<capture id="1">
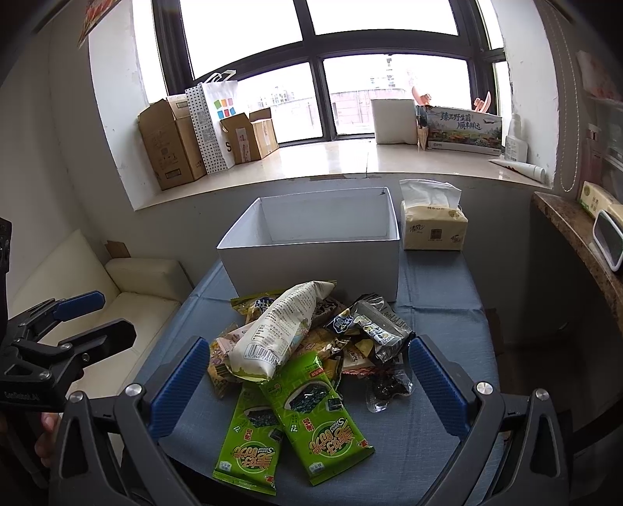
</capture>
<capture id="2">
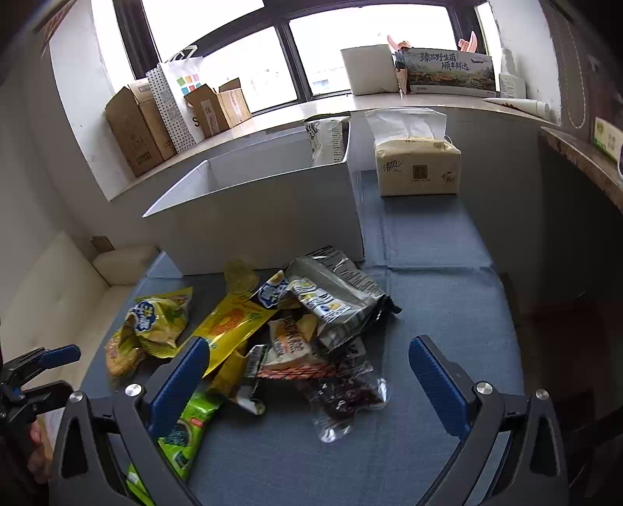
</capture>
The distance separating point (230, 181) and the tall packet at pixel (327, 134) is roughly 23 cm.
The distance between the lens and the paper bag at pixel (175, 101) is 62 cm.
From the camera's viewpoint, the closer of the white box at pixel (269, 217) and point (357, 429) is point (357, 429).
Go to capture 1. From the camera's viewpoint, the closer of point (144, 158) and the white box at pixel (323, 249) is the white box at pixel (323, 249).
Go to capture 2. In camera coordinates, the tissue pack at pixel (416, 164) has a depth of 30 cm.
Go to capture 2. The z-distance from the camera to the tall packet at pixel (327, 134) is 31 cm.
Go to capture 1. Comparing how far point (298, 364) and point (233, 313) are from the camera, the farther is point (233, 313).
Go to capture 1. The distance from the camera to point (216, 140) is 80 cm.
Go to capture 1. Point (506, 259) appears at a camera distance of 53 cm.
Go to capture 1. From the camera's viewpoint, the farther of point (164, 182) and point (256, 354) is point (164, 182).
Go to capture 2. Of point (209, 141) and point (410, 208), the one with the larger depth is point (209, 141).
